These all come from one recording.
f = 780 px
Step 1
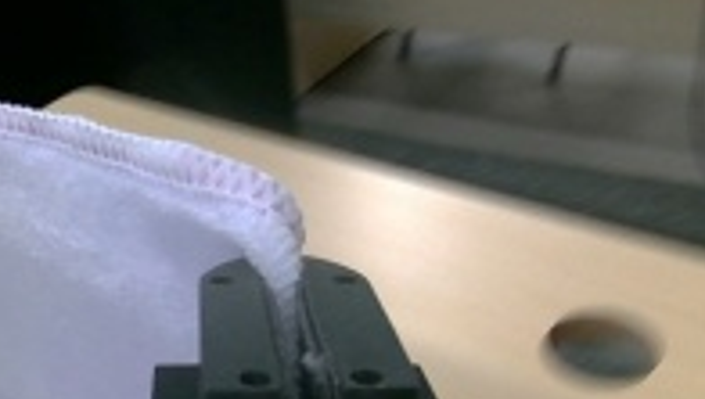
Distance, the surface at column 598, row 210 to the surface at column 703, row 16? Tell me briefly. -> Best guess: 354 mm.
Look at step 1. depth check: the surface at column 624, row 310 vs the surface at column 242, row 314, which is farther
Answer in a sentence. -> It would be the surface at column 624, row 310.
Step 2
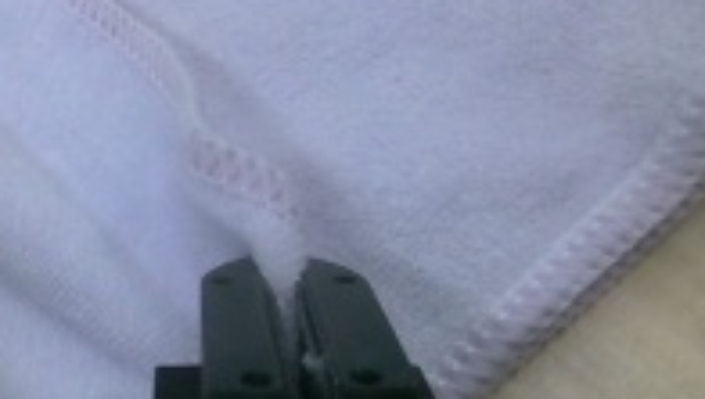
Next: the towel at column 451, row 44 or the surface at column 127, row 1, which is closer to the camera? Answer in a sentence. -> The towel at column 451, row 44 is closer.
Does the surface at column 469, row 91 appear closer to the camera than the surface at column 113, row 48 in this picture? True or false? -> true
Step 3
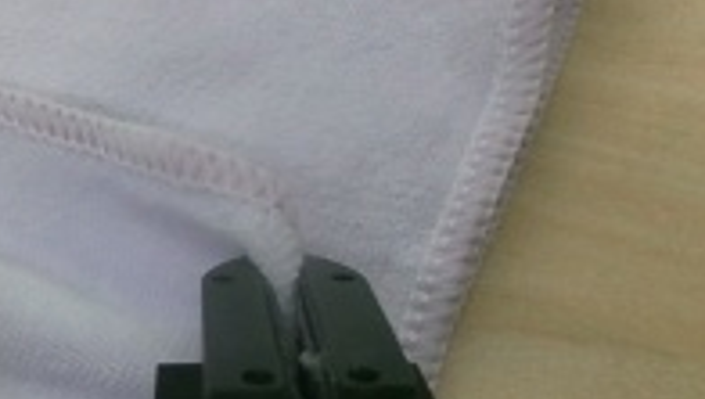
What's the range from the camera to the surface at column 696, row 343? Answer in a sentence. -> The depth is 111 mm.
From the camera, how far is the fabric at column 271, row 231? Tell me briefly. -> 112 mm or so.
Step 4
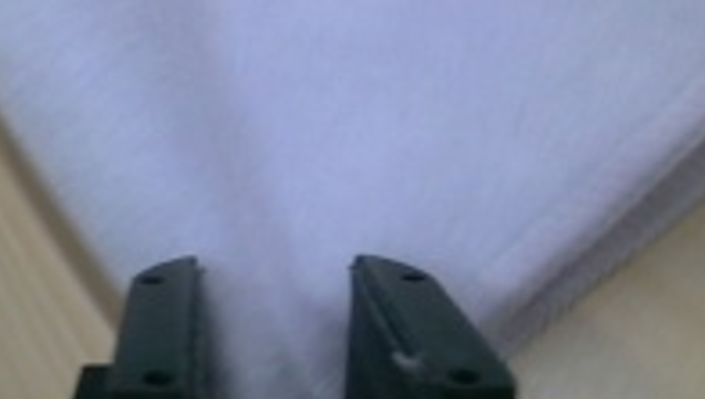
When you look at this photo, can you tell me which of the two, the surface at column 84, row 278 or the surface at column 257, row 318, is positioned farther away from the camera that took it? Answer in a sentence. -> It would be the surface at column 84, row 278.
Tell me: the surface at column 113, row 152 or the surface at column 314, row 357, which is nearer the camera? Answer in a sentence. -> The surface at column 314, row 357 is nearer the lens.
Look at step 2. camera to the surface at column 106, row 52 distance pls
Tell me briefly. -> Approximately 144 mm.
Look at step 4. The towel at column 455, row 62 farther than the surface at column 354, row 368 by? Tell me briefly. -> by 45 mm
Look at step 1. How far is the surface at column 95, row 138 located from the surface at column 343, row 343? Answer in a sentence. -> My estimate is 77 mm.
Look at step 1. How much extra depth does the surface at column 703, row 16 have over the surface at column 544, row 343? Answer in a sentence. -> The surface at column 703, row 16 sits 1018 mm further back.
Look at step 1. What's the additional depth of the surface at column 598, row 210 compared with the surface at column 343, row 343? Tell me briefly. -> Roughly 1446 mm.
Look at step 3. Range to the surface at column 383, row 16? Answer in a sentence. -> The depth is 133 mm.
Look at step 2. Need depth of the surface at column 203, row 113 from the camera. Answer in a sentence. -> The depth is 128 mm.
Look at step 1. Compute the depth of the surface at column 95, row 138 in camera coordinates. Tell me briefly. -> 141 mm.
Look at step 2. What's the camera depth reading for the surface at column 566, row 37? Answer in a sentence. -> The depth is 116 mm.
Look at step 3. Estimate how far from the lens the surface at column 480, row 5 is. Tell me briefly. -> 129 mm.
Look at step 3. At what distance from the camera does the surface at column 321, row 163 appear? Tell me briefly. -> Maybe 119 mm.
